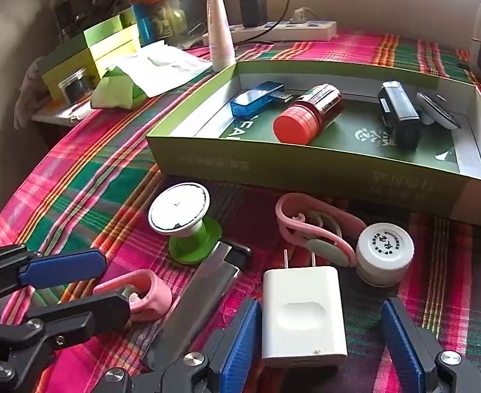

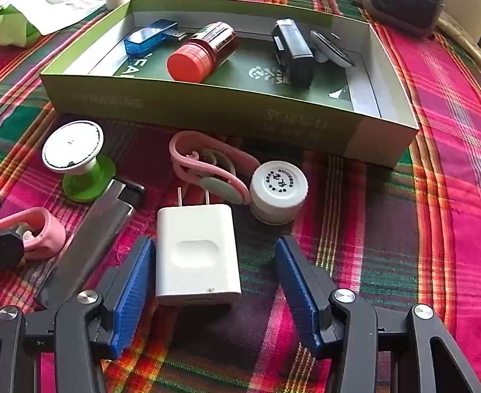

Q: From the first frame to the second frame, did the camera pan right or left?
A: right
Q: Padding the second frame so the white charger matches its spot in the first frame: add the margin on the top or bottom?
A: top
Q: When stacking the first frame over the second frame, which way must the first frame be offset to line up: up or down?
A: up
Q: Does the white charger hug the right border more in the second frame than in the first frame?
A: no
